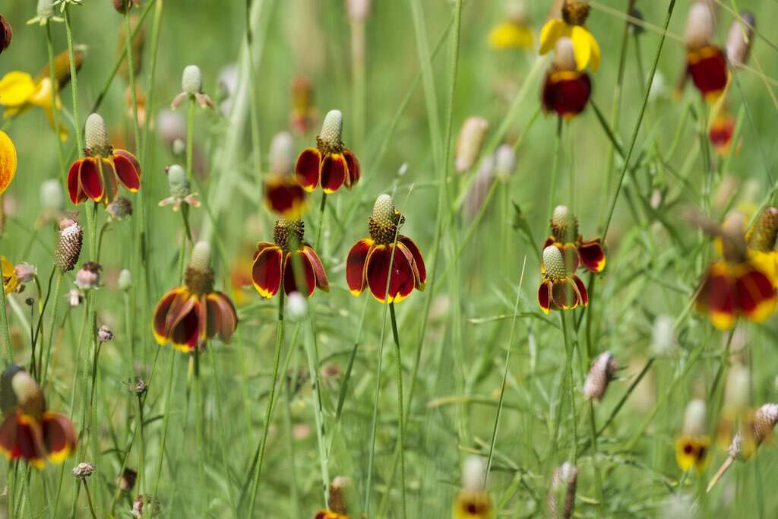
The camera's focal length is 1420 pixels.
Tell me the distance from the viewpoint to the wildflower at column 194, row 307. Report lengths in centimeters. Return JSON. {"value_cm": 54.0}
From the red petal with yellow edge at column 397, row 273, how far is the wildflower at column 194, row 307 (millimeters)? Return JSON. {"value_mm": 78}
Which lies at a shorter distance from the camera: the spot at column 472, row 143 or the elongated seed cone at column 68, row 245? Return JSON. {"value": "elongated seed cone at column 68, row 245"}
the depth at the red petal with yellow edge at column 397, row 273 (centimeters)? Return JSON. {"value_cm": 54.6}
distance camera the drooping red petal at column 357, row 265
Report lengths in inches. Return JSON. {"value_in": 21.5}
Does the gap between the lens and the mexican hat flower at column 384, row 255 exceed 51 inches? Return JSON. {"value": false}
